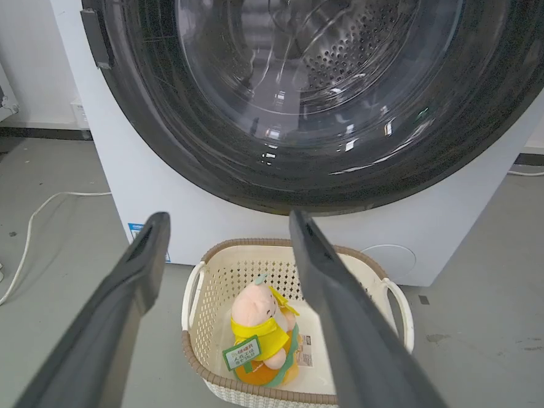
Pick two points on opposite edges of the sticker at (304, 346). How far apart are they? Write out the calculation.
Real size ~ 5.0 cm
Edge pixels: (304, 335), (304, 365)
Apparent size = 365 - 335 = 30 px
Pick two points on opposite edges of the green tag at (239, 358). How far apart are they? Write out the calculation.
Real size ~ 4.9 cm
Edge pixels: (227, 365), (260, 349)
Apparent size = sqrt((260 - 227)**2 + (365 - 349)**2) = 37 px
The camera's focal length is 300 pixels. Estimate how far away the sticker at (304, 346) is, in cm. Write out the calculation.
Distance = focal length * real size / apparent size = 300 * 5.0 / 30 = 50.0 cm
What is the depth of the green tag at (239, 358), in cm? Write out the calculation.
Distance = focal length * real size / apparent size = 300 * 4.9 / 37 = 39.7 cm
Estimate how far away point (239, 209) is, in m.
0.51
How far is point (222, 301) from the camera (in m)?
0.53
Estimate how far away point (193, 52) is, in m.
0.38
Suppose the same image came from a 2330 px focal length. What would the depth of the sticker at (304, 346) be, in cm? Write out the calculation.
Distance = focal length * real size / apparent size = 2330 * 5.0 / 30 = 388.3 cm
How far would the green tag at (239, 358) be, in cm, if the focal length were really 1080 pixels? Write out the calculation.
Distance = focal length * real size / apparent size = 1080 * 4.9 / 37 = 143.0 cm
